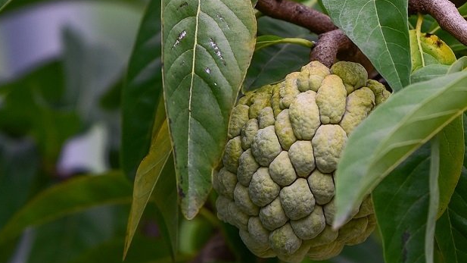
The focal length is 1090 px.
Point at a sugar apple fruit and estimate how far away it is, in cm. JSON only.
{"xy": [294, 161], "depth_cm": 42.4}
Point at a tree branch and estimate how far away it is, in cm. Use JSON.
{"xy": [462, 26], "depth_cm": 42.4}
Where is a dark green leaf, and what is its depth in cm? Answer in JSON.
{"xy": [202, 67], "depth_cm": 41.2}
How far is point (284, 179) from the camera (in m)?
0.42
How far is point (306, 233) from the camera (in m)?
0.43
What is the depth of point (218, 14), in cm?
42.2
